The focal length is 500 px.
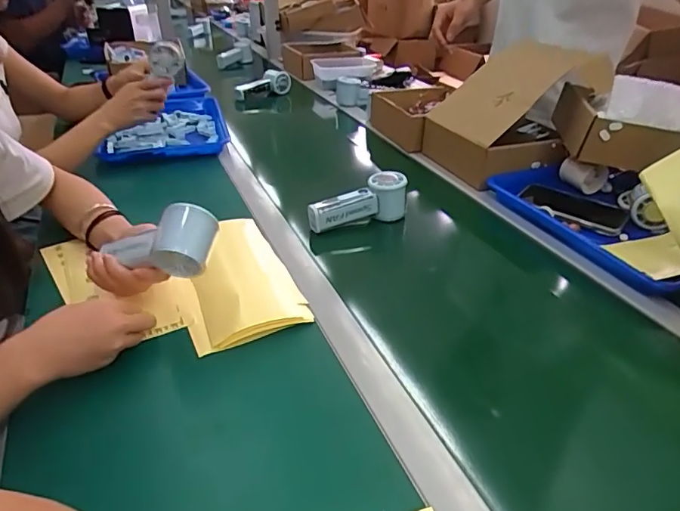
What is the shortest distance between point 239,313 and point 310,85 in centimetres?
103.7

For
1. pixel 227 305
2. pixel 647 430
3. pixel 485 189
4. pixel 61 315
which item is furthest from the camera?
pixel 647 430

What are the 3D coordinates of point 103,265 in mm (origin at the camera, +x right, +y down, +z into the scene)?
(-256, 11, 539)

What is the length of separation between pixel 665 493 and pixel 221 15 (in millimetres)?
2282

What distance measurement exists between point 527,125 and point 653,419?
1.944ft

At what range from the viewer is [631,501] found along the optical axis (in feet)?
3.19

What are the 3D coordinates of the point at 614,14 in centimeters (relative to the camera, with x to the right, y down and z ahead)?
(51.9, -45.4, 94.2)

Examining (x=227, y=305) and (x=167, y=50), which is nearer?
(x=227, y=305)

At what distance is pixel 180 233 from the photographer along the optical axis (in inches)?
19.56

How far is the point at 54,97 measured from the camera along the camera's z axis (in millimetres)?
1065

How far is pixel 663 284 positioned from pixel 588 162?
27.1 cm

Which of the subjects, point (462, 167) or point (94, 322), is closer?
point (94, 322)

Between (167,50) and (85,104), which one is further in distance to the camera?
(85,104)

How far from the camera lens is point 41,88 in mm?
1044

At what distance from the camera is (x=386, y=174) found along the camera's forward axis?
749 mm

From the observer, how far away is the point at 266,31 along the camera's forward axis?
5.635 feet

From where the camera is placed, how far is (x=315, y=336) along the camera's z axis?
0.53 meters

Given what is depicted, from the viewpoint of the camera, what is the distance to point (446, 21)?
1.04m

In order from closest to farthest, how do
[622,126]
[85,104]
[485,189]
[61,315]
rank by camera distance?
1. [61,315]
2. [622,126]
3. [485,189]
4. [85,104]

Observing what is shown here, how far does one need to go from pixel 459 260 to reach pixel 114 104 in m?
0.76

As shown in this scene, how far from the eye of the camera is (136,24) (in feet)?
5.01

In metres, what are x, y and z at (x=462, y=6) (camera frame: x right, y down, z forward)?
(0.254, -0.515, 1.033)

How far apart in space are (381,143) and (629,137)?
486 mm
